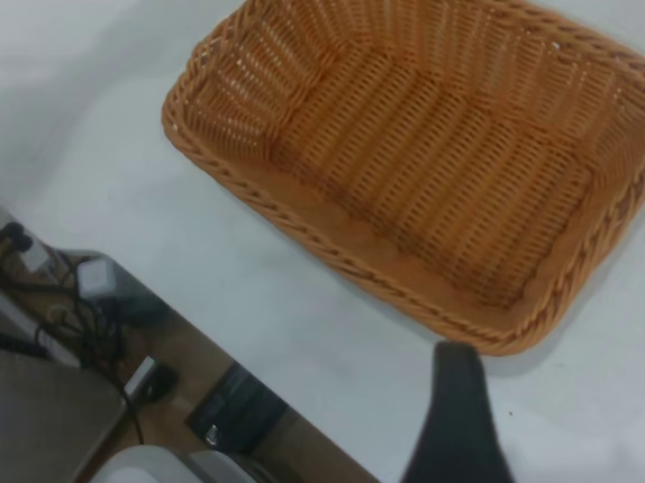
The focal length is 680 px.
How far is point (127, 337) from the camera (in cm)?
142.9
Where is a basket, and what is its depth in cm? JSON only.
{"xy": [455, 143], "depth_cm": 49.0}
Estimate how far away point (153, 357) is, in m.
1.400
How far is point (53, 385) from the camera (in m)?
1.156
